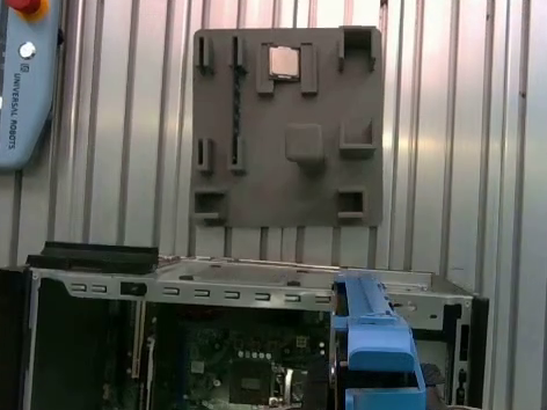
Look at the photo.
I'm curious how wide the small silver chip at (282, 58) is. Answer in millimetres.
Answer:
32 mm.
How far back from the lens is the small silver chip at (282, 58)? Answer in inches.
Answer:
19.5 in.
